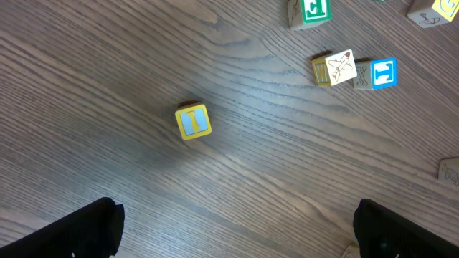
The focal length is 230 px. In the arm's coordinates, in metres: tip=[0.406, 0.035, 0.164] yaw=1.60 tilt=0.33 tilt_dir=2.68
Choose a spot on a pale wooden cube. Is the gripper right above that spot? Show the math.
Pale wooden cube: pixel (310, 11)
Going straight down, the gripper lands at: (205, 134)
Error right in the image ≈ 0.099 m
Error up in the image ≈ 0.125 m
Image right, in the arm's axes = (cos(yaw), sin(yaw)) = (cos(1.60), sin(1.60)) = (-0.029, 1.000)
Image up, in the arm's axes = (-sin(yaw), cos(yaw)) = (-1.000, -0.029)
Move = error right × image right + error up × image up = 0.099 × (-0.029, 1.000) + 0.125 × (-1.000, -0.029) = (-0.128, 0.095) m
Target = tip + move = (0.406, 0.035) + (-0.128, 0.095) = (0.278, 0.130) m
Distance to move = √((-0.128)² + 0.095²) = 0.159 m
Lined up (within 0.02 m)? 0.159 ≥ 0.02, so no
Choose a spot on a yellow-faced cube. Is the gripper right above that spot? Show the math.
Yellow-faced cube: pixel (191, 117)
Going straight down, the gripper lands at: (205, 134)
Error right in the image ≈ -0.015 m
Error up in the image ≈ 0.022 m
Image right, in the arm's axes = (cos(yaw), sin(yaw)) = (cos(1.60), sin(1.60)) = (-0.029, 1.000)
Image up, in the arm's axes = (-sin(yaw), cos(yaw)) = (-1.000, -0.029)
Move = error right × image right + error up × image up = -0.015 × (-0.029, 1.000) + 0.022 × (-1.000, -0.029) = (-0.022, -0.016) m
Target = tip + move = (0.406, 0.035) + (-0.022, -0.016) = (0.384, 0.019) m
Distance to move = √((-0.022)² + (-0.016)²) = 0.027 m
Lined up (within 0.02 m)? 0.027 ≥ 0.02, so no
